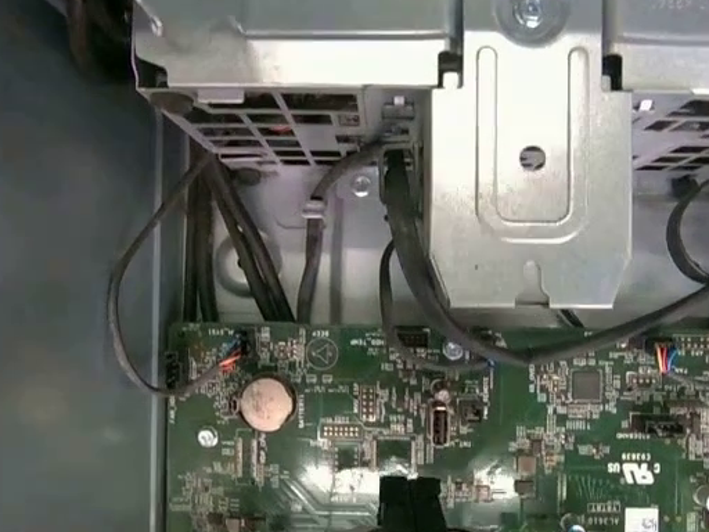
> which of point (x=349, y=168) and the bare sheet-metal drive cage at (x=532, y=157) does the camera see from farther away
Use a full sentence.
Looking at point (x=349, y=168) and the bare sheet-metal drive cage at (x=532, y=157), the one further back is point (x=349, y=168).
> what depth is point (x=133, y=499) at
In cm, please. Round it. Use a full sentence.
The camera is separated from point (x=133, y=499) by 19 cm.
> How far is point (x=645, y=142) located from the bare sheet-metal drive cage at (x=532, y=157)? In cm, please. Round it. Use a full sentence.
As the crow flies, point (x=645, y=142) to the bare sheet-metal drive cage at (x=532, y=157) is 7 cm.
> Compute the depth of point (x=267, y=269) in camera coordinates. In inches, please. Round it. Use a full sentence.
In this image, the depth of point (x=267, y=269) is roughly 9 in.
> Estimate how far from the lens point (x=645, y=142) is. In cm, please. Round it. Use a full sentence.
Point (x=645, y=142) has a depth from the camera of 18 cm.
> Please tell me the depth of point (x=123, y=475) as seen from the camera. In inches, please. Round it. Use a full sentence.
Point (x=123, y=475) is at a depth of 7 in.
